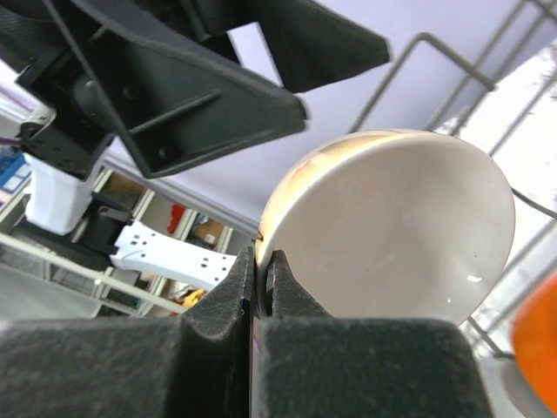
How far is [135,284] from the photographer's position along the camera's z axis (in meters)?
2.44

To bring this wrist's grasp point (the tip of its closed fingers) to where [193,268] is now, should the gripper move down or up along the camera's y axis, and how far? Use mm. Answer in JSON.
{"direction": "down", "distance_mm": 63}

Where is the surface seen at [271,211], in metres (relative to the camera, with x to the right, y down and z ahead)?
(-0.004, 0.000, 0.130)

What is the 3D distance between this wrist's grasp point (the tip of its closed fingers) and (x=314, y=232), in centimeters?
2.8

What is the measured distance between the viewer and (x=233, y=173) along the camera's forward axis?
2.509 ft

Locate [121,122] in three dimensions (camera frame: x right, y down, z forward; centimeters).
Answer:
(-7.0, -3.9, 14.9)

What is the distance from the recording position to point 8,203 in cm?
265.6

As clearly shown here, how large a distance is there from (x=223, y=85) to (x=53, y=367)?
118mm

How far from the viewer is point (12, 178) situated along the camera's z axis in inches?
108.46

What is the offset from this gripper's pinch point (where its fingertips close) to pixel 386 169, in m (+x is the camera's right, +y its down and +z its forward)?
(0.053, -0.038, 0.002)

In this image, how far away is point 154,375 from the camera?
3.1 centimetres

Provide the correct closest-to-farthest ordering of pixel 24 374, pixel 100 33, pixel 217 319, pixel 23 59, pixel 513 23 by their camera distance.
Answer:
1. pixel 24 374
2. pixel 217 319
3. pixel 100 33
4. pixel 23 59
5. pixel 513 23

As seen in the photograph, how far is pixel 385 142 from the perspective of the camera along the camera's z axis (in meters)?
0.12

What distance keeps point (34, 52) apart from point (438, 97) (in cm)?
51.7

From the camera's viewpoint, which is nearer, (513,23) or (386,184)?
(386,184)

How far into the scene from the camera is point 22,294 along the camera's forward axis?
9.667ft

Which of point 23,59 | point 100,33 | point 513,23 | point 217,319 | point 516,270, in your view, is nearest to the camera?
point 217,319

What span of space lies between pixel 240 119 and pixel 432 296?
0.13m

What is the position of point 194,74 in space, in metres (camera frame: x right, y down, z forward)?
(-0.034, -0.054, 0.134)

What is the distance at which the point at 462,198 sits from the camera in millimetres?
152

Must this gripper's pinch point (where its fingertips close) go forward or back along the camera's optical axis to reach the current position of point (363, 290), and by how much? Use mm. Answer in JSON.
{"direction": "forward", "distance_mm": 31}

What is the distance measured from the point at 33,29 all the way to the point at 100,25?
0.323 feet

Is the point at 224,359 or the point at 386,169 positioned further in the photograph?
the point at 386,169

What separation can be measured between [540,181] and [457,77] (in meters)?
0.24

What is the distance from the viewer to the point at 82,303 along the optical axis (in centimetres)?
309.1

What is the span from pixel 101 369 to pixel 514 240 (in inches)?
15.02

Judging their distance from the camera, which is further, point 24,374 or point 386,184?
point 386,184
